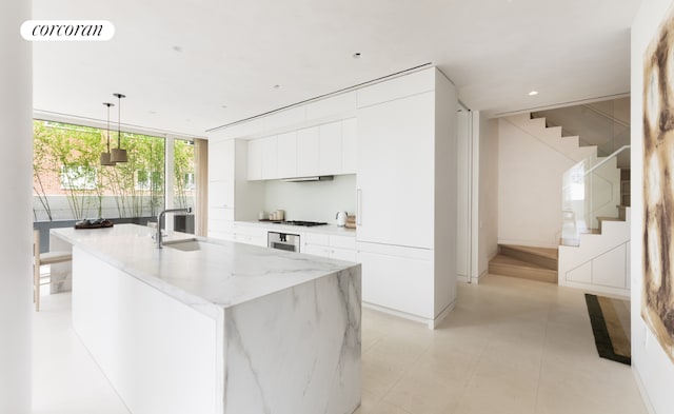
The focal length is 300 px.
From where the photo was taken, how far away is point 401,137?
10.3 ft

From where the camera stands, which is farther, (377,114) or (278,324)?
(377,114)

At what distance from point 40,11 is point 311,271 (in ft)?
8.59

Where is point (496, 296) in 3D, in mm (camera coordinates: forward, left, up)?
(3834, -2060, -1156)

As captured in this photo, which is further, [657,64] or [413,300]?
[413,300]

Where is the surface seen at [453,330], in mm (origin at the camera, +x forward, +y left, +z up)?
(2914, -1142, -1209)

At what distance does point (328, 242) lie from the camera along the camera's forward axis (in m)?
3.88

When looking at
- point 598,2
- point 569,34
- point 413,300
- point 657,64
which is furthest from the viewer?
point 413,300

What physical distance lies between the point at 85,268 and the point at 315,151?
9.60ft

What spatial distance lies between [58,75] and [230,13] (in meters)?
2.49

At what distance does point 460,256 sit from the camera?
14.9 feet

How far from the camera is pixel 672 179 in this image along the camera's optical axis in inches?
55.7

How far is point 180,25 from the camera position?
2275 millimetres

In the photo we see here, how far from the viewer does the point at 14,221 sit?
4.60ft

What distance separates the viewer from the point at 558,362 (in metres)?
2.32

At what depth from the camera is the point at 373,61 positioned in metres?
2.86

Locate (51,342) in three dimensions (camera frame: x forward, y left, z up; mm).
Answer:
(2570, 2474, -1176)

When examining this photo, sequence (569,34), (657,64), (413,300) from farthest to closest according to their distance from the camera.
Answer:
(413,300) → (569,34) → (657,64)

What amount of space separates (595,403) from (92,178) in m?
6.92

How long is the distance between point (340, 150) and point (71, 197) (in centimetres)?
460

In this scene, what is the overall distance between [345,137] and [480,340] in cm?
278

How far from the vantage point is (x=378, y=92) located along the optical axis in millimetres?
3318

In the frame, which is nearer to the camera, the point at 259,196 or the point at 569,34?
the point at 569,34
